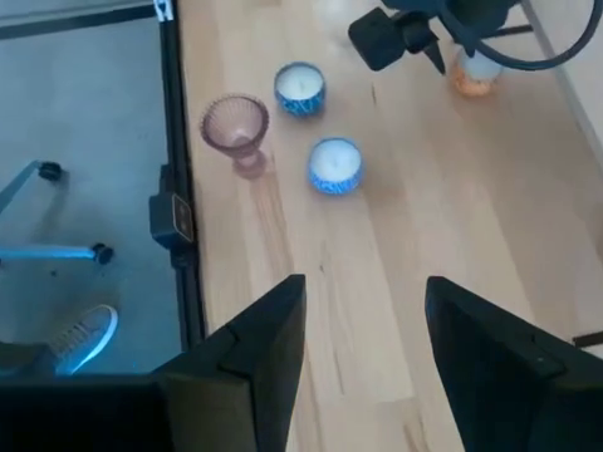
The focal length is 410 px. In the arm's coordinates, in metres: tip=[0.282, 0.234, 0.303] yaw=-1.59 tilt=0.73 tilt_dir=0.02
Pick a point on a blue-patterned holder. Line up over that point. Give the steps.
Blue-patterned holder: pixel (307, 107)
Spot straight below the gripper: (354, 358)
Gap right in the image: about -0.052 m
Gap up in the image: about 0.282 m
Image right, in the arm's axes = (cos(yaw), sin(yaw)) = (cos(-1.59), sin(-1.59)) = (-0.019, -1.000)
Image up, in the arm's axes = (-sin(yaw), cos(yaw)) = (1.000, -0.019)
Move = gap right * image right + gap up * image up = -0.052 * (-0.019, -1.000) + 0.282 * (1.000, -0.019) = (0.283, 0.047) m
Target = tip + move = (0.282, 0.234) + (0.283, 0.047) = (0.565, 0.281) m
Length of the move = sqrt(0.283^2 + 0.047^2) = 0.287 m
Lined up already (within 0.02 m)? 0.287 >= 0.02, so no
